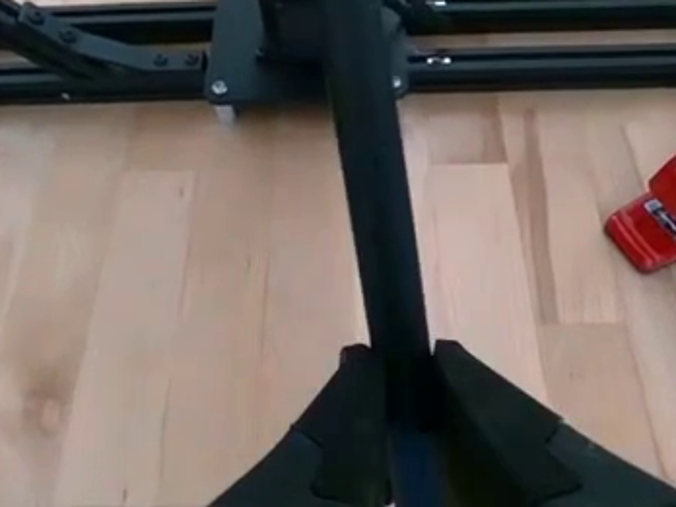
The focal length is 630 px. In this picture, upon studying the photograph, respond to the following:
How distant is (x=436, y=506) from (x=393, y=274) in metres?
0.041

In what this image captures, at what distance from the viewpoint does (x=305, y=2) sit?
0.364 metres

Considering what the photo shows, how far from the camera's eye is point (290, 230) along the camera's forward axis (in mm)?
364

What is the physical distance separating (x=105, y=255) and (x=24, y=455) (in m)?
0.114

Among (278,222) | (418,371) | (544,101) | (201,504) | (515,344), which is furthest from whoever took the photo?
(544,101)

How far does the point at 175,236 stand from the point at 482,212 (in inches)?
6.95

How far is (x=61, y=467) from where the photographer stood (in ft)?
0.990

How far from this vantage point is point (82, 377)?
32.5 centimetres

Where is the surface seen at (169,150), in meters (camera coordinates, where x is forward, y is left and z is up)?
(0.399, 0.105, 0.064)

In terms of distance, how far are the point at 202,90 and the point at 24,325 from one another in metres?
0.180

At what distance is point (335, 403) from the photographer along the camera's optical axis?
0.081 meters

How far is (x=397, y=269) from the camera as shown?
9.9cm

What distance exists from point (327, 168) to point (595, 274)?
0.542 feet

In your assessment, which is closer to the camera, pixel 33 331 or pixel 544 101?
pixel 33 331

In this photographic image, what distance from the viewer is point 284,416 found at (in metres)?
0.308

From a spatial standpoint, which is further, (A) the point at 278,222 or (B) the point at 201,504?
(A) the point at 278,222

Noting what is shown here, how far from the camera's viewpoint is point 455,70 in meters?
0.399

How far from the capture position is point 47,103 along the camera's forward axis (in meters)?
0.426

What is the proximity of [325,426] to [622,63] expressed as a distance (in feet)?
1.288

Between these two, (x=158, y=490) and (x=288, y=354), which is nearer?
(x=158, y=490)

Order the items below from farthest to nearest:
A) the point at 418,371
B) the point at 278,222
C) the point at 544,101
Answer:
the point at 544,101, the point at 278,222, the point at 418,371

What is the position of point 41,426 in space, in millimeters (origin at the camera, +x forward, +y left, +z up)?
(312, 146, -85)

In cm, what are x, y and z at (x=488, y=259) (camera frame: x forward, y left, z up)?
(34.7, -8.3, -0.3)
